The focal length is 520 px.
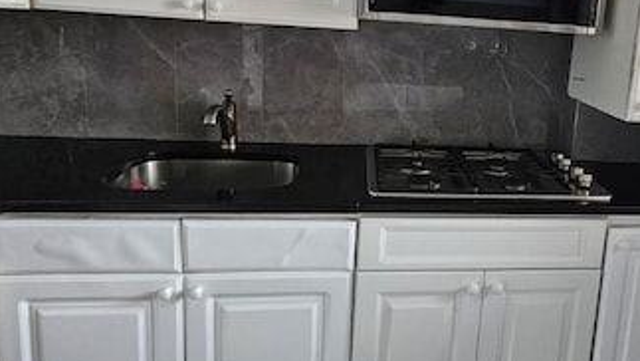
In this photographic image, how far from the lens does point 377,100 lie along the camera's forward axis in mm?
1941

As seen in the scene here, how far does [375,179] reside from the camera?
5.28 feet

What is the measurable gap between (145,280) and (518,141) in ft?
4.40

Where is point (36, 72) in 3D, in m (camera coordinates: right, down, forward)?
(-0.94, -0.39, 2.03)

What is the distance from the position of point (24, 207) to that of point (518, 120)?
156 cm

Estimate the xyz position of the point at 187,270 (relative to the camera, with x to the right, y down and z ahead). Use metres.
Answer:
(-0.33, 0.23, 1.54)

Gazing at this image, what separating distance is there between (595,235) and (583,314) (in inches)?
10.3

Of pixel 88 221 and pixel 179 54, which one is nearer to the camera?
pixel 88 221

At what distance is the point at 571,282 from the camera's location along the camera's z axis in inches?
58.7

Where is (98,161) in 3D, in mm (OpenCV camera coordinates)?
(-658, -76, 1828)

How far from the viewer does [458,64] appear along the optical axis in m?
1.87

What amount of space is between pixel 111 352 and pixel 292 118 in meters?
0.89

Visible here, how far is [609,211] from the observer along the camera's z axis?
1.40 metres

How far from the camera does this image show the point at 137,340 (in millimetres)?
1618

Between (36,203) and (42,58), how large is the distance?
29.4 inches

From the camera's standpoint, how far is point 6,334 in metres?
1.62

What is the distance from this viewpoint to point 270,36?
1.92 meters

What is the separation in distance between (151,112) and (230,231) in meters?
0.76

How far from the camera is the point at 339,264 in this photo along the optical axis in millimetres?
1513

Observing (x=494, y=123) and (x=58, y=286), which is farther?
(x=494, y=123)

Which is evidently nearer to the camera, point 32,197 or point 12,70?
point 32,197
